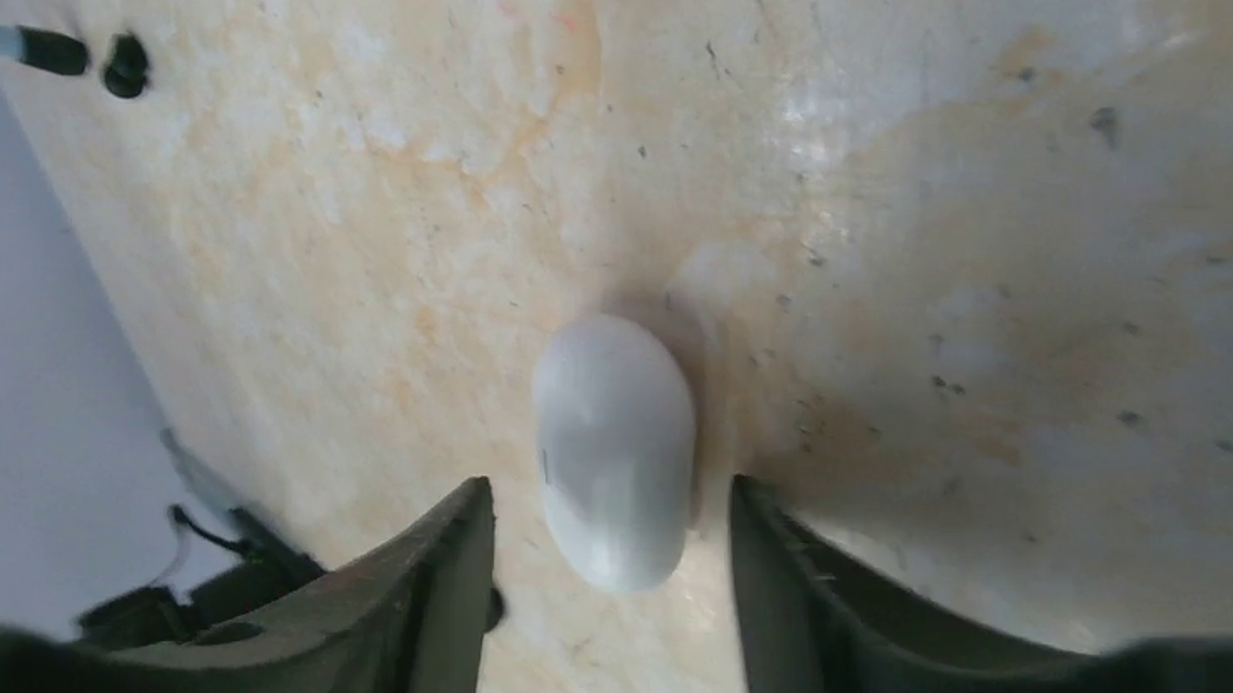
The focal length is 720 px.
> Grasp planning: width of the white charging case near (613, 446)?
approximately 0.033 m
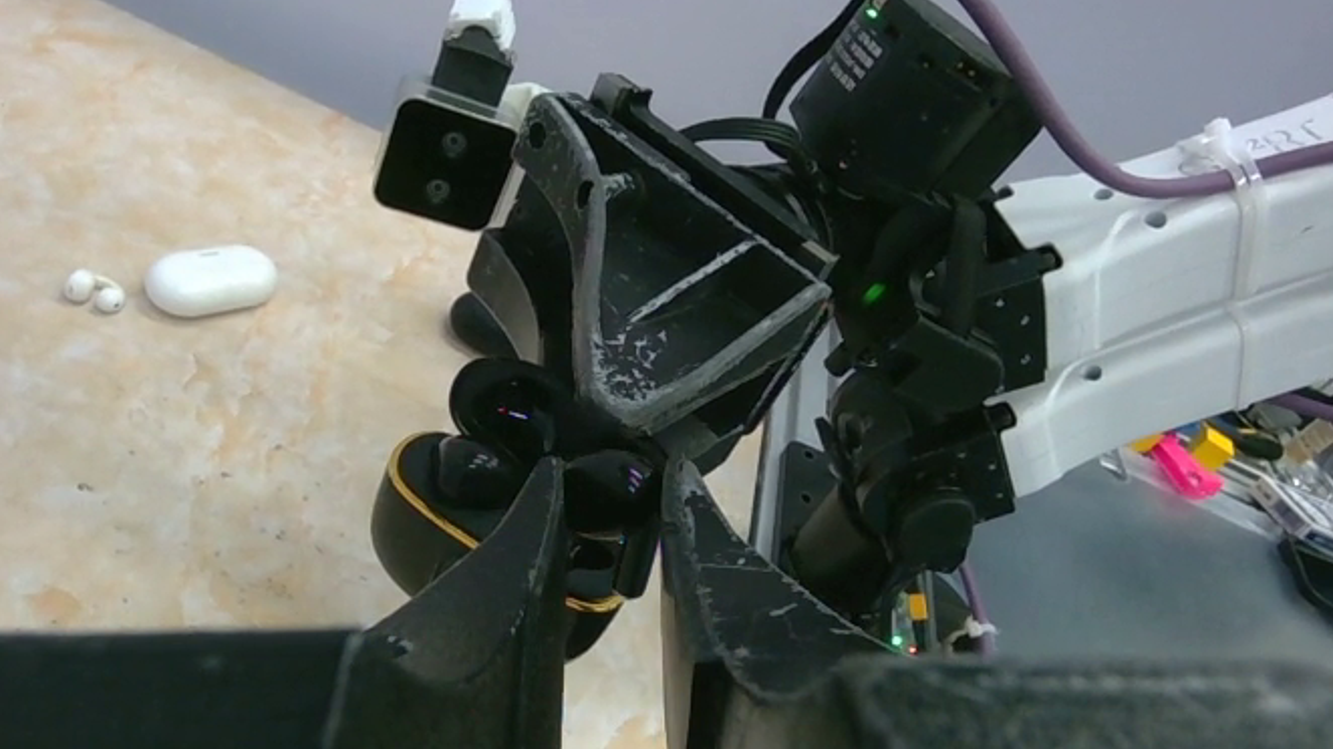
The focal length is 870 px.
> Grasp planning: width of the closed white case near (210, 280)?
approximately 0.036 m
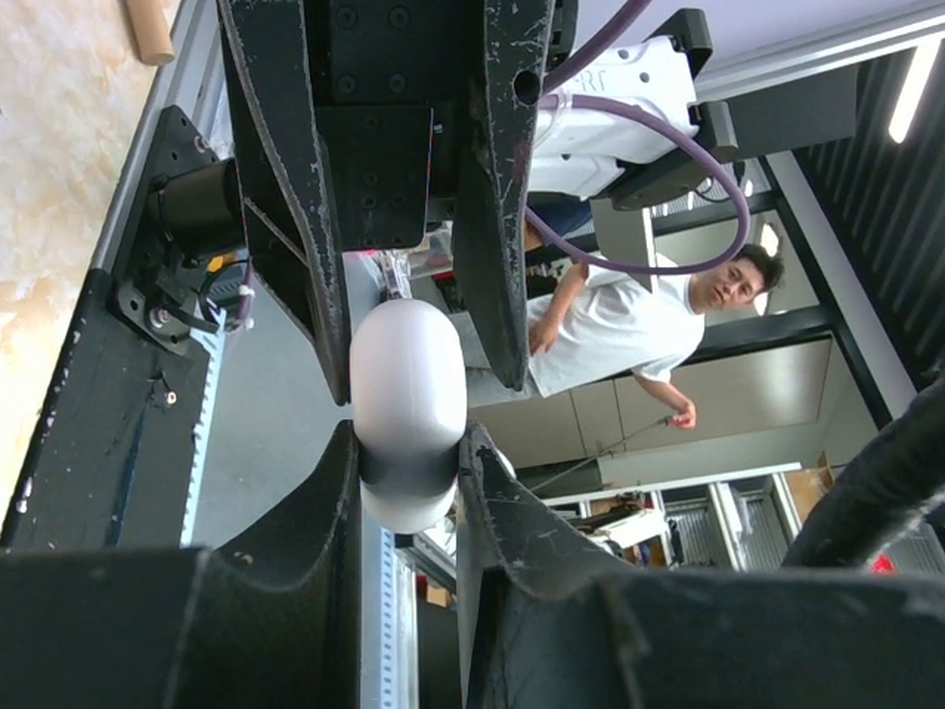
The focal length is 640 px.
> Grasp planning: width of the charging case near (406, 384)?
approximately 0.023 m
